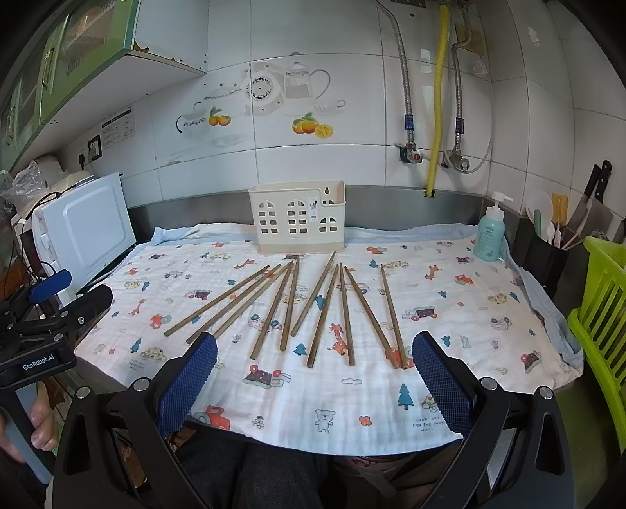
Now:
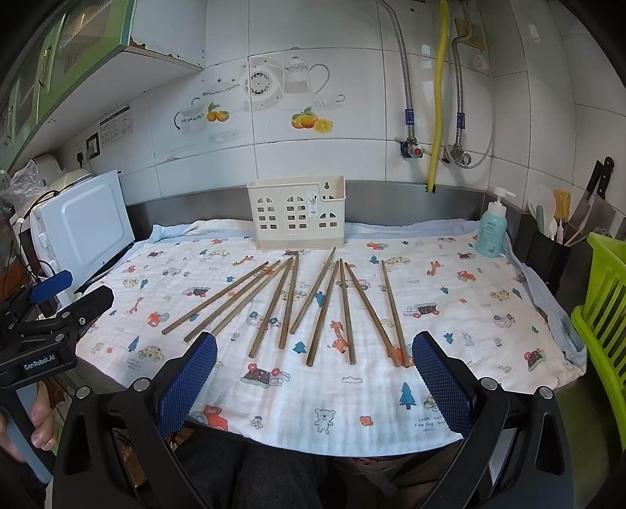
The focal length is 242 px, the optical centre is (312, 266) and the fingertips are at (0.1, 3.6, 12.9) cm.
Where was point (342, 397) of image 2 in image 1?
[342, 397]
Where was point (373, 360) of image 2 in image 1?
[373, 362]
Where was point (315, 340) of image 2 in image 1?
[315, 342]
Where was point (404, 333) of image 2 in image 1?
[403, 336]
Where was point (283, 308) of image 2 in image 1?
[283, 311]
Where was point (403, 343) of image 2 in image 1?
[401, 346]
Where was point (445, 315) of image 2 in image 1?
[443, 318]
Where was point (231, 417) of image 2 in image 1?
[233, 417]
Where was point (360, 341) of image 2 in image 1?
[360, 343]
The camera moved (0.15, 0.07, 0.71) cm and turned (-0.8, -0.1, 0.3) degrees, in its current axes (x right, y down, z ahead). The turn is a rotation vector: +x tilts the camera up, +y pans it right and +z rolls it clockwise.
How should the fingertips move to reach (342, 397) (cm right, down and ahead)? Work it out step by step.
Same point in image 1: (342, 397)
Lens distortion: too large to triangulate
Depth by eye ≈ 22.5 cm
Right of the camera ≈ 3.2 cm
Down from the camera ≈ 13.7 cm
From the fingertips = (right, down, depth) − fingertips = (3.2, 13.7, 22.5) − (0.1, 3.6, 12.9) = (3.1, 10.1, 9.6) cm
Would closing now pinch that exact spot? no
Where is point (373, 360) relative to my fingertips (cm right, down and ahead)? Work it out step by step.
Same point in image 1: (373, 362)
Lens distortion: small
Without the rotation = (373, 362) rotated by (0.8, 0.1, -0.3) degrees = (374, 358)
Disparity in y = 358 − 360 = -2 px, too small to triangulate
Depth by eye ≈ 26.3 cm
Right of the camera ≈ 7.3 cm
Down from the camera ≈ 11.1 cm
From the fingertips = (right, down, depth) − fingertips = (7.3, 11.1, 26.3) − (0.1, 3.6, 12.9) = (7.2, 7.5, 13.4) cm
Would closing now pinch that exact spot? no
